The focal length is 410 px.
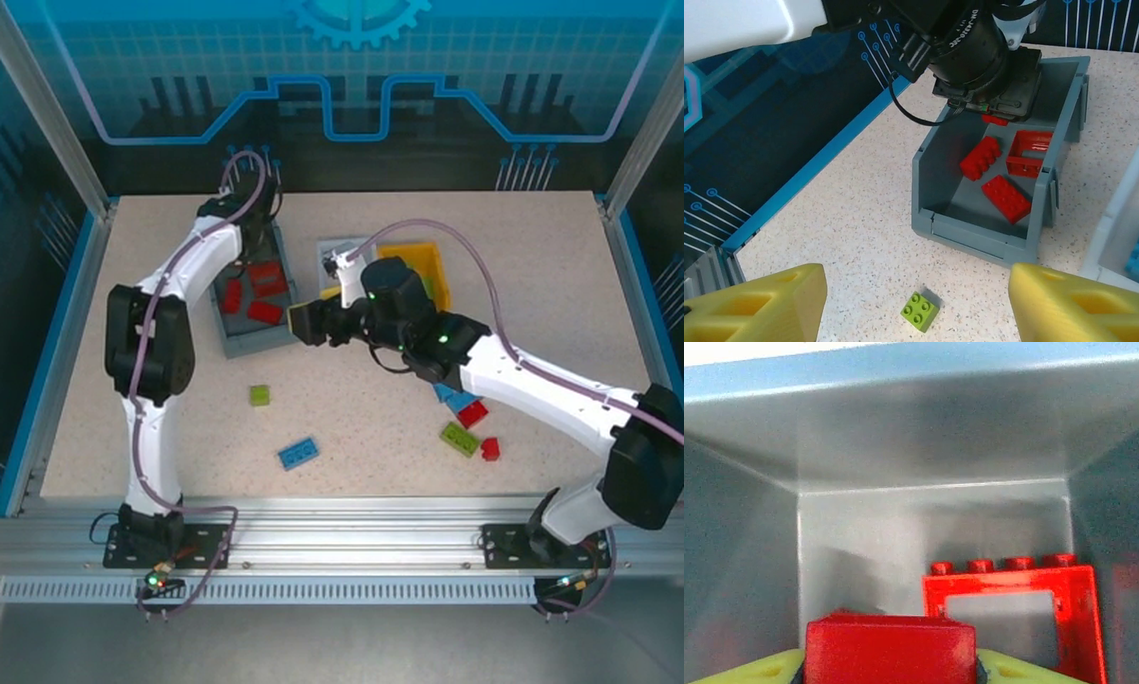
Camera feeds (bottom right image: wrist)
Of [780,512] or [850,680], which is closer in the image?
[850,680]

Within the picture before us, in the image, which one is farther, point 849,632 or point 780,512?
point 780,512

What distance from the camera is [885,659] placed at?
0.078 metres

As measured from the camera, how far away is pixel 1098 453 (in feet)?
0.498

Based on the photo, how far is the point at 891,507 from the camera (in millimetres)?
199

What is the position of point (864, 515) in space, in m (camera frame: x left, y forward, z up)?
(0.023, 0.199, -0.001)

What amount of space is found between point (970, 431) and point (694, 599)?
0.307 feet

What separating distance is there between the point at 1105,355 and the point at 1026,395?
1.9cm

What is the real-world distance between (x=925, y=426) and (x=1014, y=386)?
0.100ft

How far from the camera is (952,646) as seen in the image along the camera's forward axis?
0.259 ft

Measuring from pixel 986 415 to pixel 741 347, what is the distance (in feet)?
0.557

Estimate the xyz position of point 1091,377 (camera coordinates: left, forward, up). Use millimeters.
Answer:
(-38, 90, 29)

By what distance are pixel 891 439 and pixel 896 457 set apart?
22mm

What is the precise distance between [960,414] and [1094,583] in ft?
0.301

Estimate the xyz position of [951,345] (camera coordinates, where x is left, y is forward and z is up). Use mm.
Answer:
(-8, 87, 35)

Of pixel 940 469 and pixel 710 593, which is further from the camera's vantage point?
pixel 940 469

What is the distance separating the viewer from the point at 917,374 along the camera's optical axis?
87mm

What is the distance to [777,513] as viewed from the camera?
175 mm

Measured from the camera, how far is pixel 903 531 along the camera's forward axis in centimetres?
19.7

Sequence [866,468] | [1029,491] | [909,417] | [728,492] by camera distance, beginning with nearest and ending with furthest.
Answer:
[909,417] → [728,492] → [866,468] → [1029,491]

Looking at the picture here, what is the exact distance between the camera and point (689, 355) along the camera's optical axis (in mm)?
222

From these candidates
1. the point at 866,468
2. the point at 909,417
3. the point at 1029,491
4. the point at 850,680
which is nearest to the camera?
the point at 850,680

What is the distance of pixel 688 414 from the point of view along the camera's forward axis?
98mm
